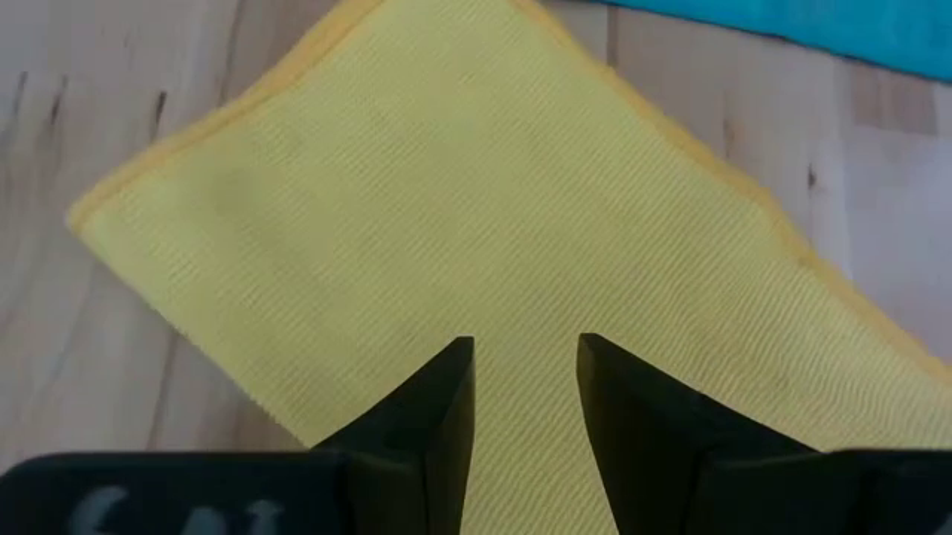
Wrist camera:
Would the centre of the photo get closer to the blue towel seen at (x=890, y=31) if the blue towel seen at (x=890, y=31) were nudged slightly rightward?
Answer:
no
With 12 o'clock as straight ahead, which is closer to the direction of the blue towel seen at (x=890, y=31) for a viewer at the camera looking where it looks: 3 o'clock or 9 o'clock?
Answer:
3 o'clock
